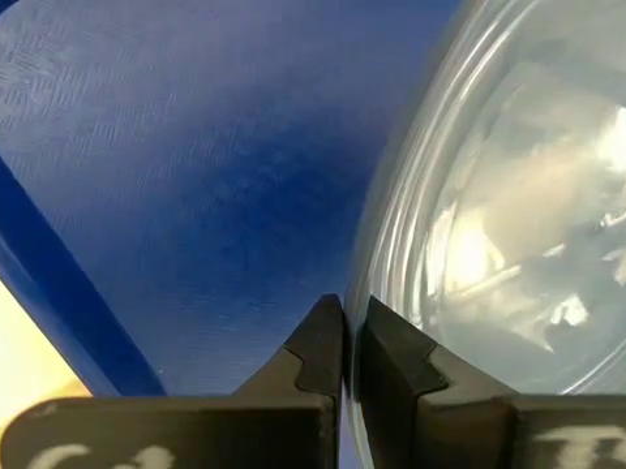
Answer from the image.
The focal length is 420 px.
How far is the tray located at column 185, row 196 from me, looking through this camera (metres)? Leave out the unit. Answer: 0.202
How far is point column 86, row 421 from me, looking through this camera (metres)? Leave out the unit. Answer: 0.035
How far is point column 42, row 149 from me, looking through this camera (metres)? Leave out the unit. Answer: 0.170
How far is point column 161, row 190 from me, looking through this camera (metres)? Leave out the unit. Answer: 0.196
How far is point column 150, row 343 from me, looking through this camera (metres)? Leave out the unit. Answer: 0.199
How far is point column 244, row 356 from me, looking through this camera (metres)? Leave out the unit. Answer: 0.225
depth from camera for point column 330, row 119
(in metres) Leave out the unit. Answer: 0.240
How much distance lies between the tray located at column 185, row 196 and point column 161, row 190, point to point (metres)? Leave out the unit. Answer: 0.012
